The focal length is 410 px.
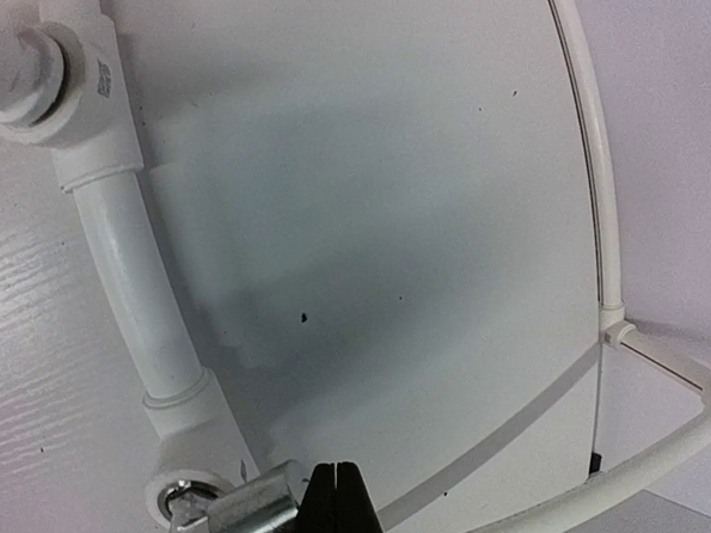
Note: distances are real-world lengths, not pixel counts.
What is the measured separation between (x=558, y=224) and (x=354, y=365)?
20.9 centimetres

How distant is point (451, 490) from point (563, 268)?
0.200 metres

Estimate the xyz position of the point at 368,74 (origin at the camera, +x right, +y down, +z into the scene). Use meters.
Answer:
(0.008, -0.102, 0.203)

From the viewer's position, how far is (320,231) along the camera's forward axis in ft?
0.648

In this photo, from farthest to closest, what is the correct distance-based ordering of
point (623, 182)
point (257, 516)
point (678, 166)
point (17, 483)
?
point (623, 182) → point (678, 166) → point (17, 483) → point (257, 516)

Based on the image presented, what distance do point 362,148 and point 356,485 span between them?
0.165 m

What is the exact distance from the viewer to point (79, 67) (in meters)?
0.100

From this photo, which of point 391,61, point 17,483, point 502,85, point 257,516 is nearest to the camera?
point 257,516

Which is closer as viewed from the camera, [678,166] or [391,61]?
[391,61]

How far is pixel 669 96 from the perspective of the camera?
27.3 cm

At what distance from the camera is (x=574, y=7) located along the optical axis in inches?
11.72

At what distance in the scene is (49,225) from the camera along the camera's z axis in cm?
13.2

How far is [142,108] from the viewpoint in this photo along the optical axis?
0.148 meters

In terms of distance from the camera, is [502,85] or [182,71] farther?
[502,85]

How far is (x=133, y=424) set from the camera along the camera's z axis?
156 mm

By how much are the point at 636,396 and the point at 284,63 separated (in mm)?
483

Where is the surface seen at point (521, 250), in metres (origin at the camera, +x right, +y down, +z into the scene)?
(0.120, -0.012, 0.283)

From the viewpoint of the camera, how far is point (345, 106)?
0.198m

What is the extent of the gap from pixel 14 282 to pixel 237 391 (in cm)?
11.2

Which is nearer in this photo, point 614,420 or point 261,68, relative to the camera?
point 261,68

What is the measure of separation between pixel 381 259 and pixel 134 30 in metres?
0.166

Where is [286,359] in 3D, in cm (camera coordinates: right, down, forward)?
(-3.3, 4.5, 19.4)

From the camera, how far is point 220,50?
16.2cm
